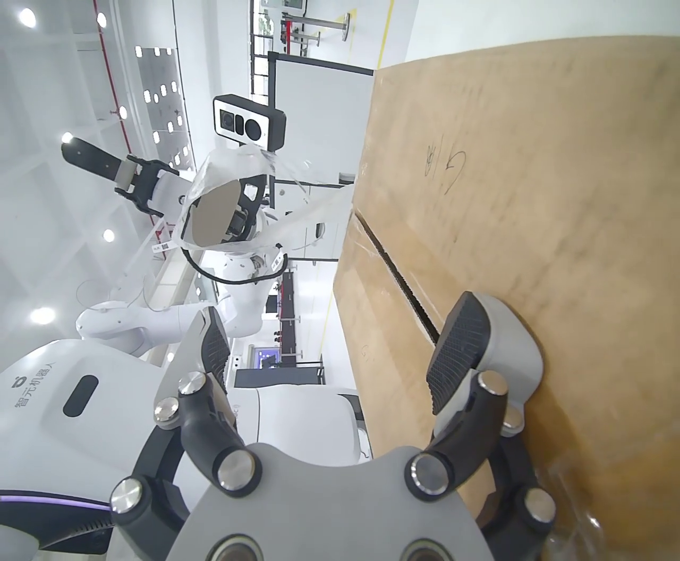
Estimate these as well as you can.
<question>Which is more close to camera, pixel (457, 323) or pixel (464, 448)?</question>
<answer>Pixel (464, 448)</answer>
<question>Which is more close to camera, pixel (518, 200) or pixel (174, 76)?</question>
<answer>Pixel (518, 200)</answer>
<question>If you stretched a string from pixel (110, 252) straight to pixel (198, 116), how long would it be?</question>
<answer>Around 2.95 meters</answer>
<question>Let me know the depth of pixel (137, 293).</question>
<answer>Around 4.81 meters</answer>
<question>Determine whether pixel (198, 116) is positioned at a distance of less than 8 meters from the camera.</question>
<answer>Yes</answer>
<question>Between pixel (464, 448) and pixel (137, 293), what's the distance?</question>
<answer>Around 6.11 meters</answer>
<question>I want to know how far pixel (110, 252) is from the camera.</question>
<answer>Around 4.25 meters</answer>
